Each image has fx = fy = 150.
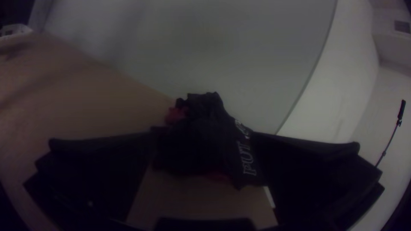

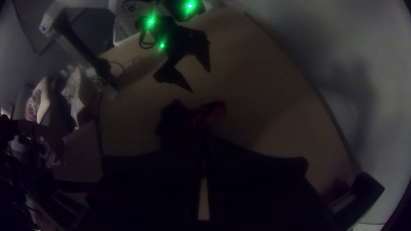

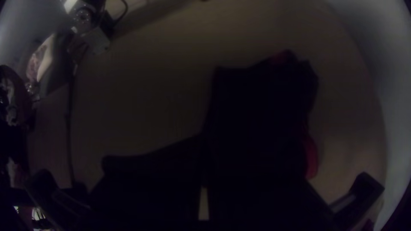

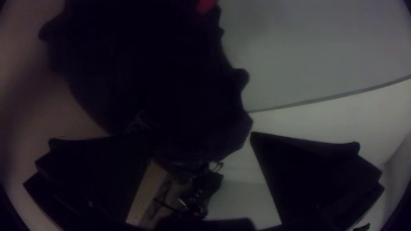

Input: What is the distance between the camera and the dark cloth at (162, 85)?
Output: 0.145 metres.
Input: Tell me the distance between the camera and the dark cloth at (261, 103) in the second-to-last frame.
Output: 0.171 metres.
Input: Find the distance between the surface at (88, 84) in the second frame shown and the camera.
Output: 0.516 metres.
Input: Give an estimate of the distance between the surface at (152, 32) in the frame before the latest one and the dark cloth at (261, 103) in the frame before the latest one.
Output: 0.242 metres.
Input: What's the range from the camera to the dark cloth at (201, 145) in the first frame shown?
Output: 0.256 metres.
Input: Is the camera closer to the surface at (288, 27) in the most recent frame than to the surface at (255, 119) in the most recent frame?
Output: Yep.
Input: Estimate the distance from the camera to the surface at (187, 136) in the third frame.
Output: 0.192 metres.
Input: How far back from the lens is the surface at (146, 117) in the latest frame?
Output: 0.134 metres.
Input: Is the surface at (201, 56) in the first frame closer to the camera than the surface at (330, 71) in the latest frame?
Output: Nope.
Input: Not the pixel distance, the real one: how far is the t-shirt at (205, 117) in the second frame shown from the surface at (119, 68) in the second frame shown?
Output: 0.427 metres.
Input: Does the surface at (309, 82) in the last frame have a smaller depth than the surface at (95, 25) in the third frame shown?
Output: Nope.
